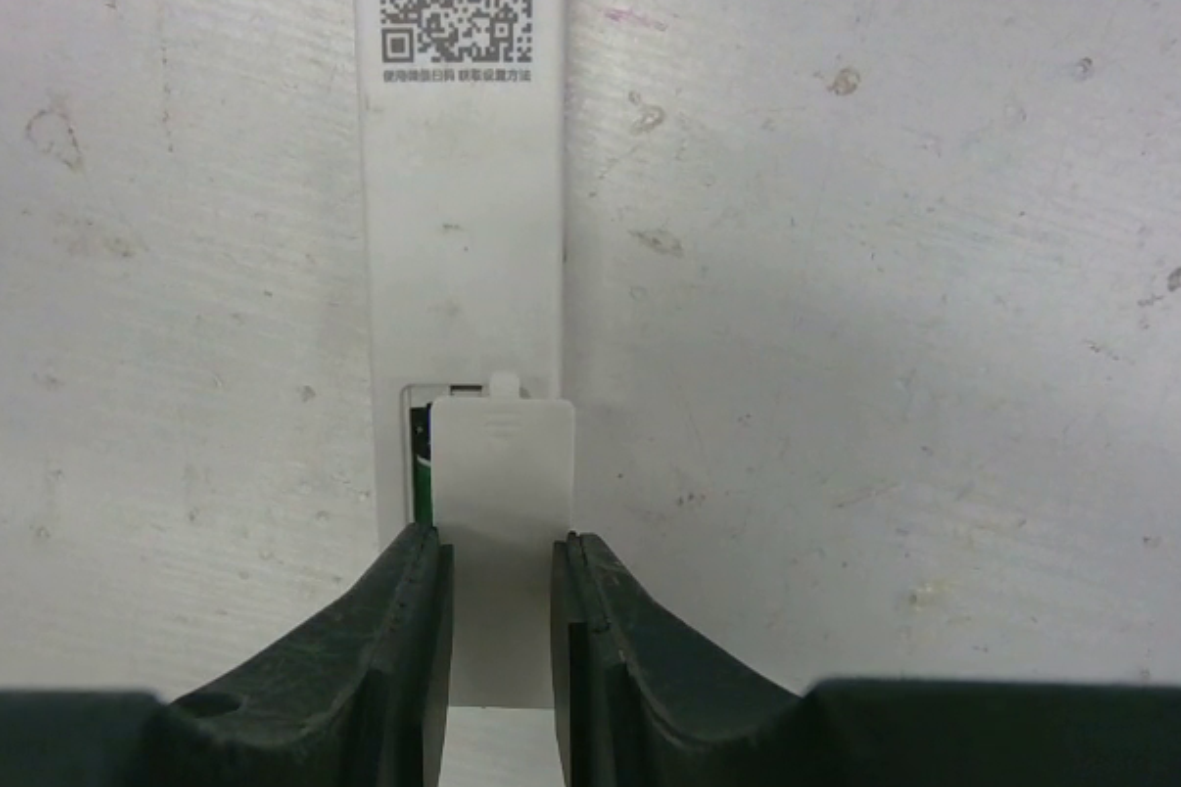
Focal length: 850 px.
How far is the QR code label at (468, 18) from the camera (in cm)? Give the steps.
True span ≈ 2.5 cm
Edges: (380, 18), (531, 18)
Span in pixels = 531 − 380 = 151 px
Distance = focal length × true span / span in pixels = 850 × 2.5 / 151 = 14.1 cm
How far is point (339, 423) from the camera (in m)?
0.18
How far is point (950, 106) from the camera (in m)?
0.16
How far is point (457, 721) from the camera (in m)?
0.20
